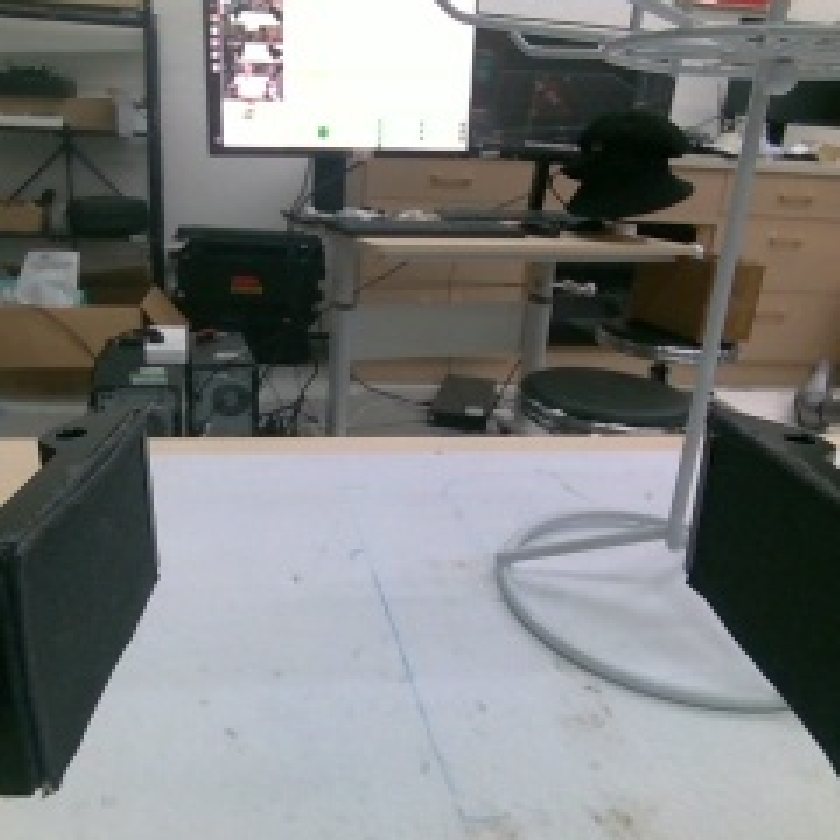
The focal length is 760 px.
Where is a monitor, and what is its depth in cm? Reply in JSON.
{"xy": [337, 78], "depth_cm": 165.3}
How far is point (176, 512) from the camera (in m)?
0.372
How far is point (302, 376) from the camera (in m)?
2.848
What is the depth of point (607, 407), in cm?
126.7
